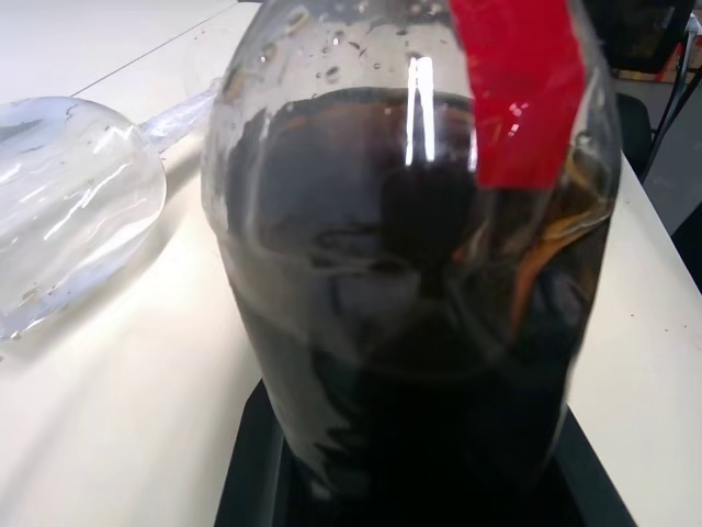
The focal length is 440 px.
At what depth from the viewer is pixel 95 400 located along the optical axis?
14.3cm

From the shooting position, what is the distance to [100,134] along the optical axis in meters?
0.17

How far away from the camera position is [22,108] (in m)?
0.16

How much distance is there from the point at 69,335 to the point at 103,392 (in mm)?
31

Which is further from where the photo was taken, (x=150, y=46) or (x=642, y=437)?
(x=150, y=46)

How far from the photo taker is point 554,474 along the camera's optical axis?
0.06 m

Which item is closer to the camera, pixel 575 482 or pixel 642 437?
pixel 575 482

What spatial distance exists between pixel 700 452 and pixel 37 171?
0.784 feet

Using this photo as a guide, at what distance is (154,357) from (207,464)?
0.05 meters

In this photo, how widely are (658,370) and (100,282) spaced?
21.4 centimetres

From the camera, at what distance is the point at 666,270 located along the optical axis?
187 mm

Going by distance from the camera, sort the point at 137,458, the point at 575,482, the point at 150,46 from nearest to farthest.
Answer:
1. the point at 575,482
2. the point at 137,458
3. the point at 150,46

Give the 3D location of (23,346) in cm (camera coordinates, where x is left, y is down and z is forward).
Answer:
(12.0, 2.9, 15.6)

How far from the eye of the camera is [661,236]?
0.20 metres

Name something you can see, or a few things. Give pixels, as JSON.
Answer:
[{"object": "wine glass", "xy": [65, 202]}]

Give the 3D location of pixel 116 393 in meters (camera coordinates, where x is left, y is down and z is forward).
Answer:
(0.079, 0.043, 0.145)

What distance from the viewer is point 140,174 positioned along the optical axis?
0.18m

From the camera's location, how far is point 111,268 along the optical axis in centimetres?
17.3
